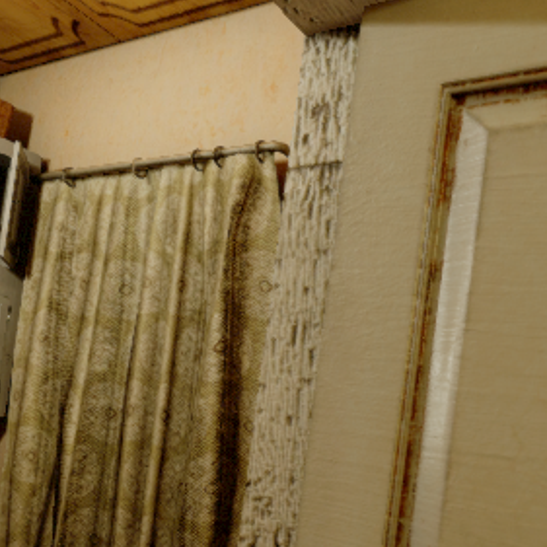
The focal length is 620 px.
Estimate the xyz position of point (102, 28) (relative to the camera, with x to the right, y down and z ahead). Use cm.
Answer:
(-63, -91, 283)

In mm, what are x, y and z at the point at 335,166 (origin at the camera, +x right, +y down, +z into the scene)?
(102, -153, 1006)

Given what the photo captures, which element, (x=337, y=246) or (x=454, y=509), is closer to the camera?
(x=454, y=509)

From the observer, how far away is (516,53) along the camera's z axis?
835 mm

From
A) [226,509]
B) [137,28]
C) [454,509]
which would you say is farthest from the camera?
[137,28]

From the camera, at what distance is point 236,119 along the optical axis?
7.87 feet

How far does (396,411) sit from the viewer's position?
796 mm

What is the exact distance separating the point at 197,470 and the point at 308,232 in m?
1.16

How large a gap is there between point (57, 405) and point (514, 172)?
2.19 metres

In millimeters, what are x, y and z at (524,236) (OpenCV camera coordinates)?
(311, -43, 758)

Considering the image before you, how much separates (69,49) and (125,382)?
1.55m

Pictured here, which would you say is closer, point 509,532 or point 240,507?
point 509,532

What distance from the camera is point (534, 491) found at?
660 mm

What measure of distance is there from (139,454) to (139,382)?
25 centimetres

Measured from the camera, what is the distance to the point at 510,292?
75 centimetres

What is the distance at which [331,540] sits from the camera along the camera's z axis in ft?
2.63

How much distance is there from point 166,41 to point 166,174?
2.08 ft

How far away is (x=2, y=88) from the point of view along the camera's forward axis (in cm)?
339

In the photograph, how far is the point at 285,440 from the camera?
928 millimetres

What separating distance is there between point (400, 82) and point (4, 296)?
7.49ft

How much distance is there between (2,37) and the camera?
3.07m

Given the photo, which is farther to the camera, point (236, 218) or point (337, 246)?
point (236, 218)

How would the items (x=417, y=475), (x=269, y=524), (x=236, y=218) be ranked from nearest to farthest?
(x=417, y=475) → (x=269, y=524) → (x=236, y=218)
